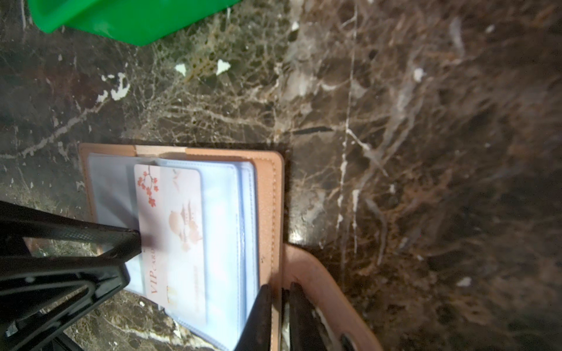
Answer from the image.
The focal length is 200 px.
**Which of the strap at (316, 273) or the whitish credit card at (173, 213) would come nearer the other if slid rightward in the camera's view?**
the whitish credit card

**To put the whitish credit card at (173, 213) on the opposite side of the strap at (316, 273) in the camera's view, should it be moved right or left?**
right

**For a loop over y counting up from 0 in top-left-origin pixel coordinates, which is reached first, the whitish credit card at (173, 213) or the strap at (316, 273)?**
the whitish credit card

